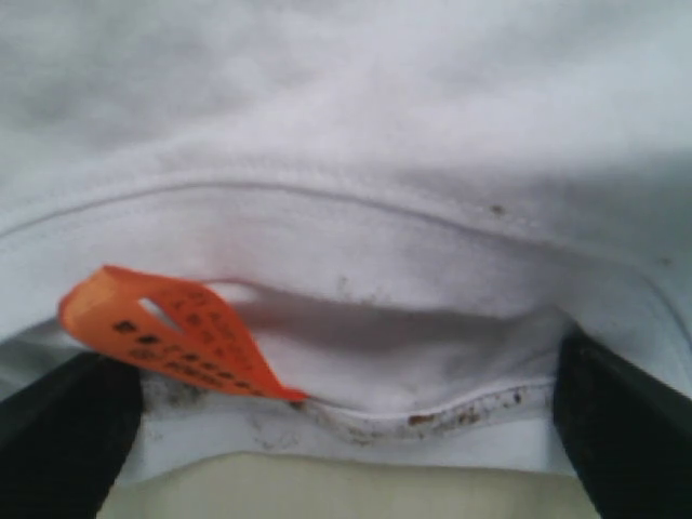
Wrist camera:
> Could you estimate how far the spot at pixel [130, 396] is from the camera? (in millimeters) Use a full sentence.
As far as I can tell, the spot at pixel [130, 396] is 114mm from the camera.
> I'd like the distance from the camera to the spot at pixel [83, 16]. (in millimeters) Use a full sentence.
Seen from the camera, the spot at pixel [83, 16] lies at a depth of 83mm.
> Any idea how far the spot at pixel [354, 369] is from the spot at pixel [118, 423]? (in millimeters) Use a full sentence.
distance from the spot at pixel [354, 369] to the spot at pixel [118, 423] is roughly 49mm
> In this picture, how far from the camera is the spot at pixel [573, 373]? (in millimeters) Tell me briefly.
The depth of the spot at pixel [573, 373] is 111mm.
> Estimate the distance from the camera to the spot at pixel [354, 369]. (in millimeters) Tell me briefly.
The depth of the spot at pixel [354, 369] is 111mm.
